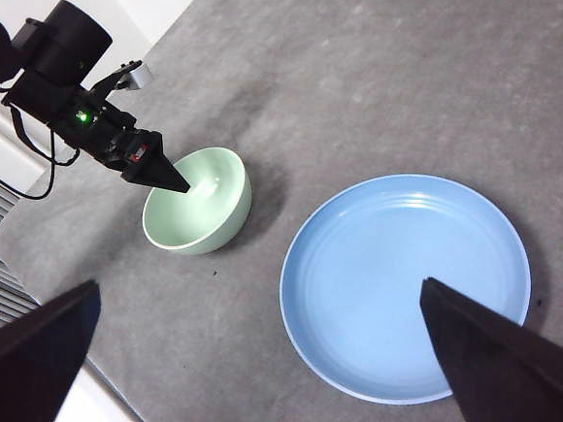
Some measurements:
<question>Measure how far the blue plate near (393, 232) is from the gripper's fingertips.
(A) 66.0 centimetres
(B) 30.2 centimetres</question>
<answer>B</answer>
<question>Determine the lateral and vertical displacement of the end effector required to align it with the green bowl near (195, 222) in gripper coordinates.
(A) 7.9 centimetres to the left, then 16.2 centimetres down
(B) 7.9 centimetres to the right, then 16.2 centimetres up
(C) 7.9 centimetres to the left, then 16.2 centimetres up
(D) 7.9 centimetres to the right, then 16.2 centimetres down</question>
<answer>A</answer>
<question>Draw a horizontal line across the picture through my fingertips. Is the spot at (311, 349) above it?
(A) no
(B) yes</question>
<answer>A</answer>
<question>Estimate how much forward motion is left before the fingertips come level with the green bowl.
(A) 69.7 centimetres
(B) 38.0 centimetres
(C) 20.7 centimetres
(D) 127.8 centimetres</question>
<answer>B</answer>
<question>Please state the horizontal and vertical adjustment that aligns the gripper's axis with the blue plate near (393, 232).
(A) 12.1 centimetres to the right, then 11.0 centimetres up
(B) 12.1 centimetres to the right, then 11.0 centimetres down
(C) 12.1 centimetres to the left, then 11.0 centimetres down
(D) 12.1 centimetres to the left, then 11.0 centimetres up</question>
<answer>B</answer>
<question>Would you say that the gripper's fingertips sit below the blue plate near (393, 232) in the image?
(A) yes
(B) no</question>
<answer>A</answer>
